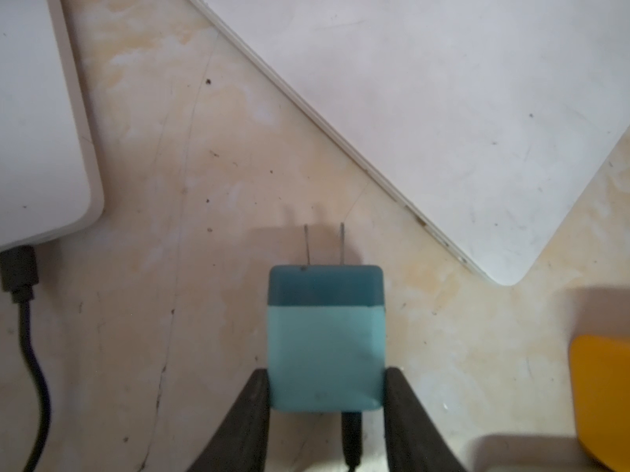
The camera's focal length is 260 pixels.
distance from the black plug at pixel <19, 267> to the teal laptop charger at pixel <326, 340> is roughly 0.118 m
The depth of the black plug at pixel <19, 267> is 0.104 m.
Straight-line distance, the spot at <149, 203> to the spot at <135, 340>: 0.054 m.
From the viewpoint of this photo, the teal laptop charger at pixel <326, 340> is 0.088 m away.
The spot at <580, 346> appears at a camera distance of 0.117 m.
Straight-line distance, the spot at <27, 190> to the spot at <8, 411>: 0.079 m.
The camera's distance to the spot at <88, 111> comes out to 0.124 m.
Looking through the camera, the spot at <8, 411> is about 0.105 m away.
